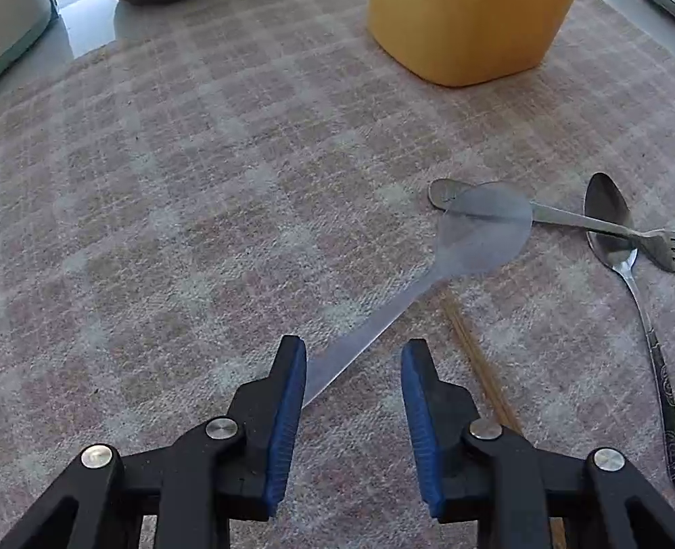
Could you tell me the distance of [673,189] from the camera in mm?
201

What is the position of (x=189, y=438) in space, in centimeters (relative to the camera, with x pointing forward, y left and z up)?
(7.6, 3.0, -3.3)

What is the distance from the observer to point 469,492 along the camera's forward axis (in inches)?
2.69

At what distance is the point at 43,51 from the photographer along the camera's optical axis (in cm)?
25.0

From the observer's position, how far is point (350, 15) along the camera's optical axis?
26.2 cm

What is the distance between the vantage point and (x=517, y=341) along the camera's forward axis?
0.157 metres

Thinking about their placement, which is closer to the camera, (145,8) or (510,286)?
(510,286)

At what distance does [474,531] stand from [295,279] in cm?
12.0

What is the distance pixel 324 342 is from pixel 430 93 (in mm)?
158

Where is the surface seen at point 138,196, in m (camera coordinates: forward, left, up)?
(0.182, 0.096, 0.036)

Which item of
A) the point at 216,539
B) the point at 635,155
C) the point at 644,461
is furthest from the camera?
the point at 635,155

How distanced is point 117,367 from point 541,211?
0.663 feet

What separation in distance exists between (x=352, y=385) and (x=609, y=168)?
19.5cm

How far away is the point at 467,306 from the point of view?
0.164m

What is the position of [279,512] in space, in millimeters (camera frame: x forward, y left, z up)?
(126, 20, -82)

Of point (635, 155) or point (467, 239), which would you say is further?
point (635, 155)

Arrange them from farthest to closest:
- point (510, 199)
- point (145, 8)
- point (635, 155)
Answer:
point (145, 8) → point (635, 155) → point (510, 199)

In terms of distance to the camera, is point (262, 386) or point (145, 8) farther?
point (145, 8)

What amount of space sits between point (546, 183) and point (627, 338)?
3.56 inches

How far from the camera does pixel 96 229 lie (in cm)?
17.3

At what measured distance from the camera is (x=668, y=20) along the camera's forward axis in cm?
35.3

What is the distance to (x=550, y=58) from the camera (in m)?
0.254

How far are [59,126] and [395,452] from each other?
255mm
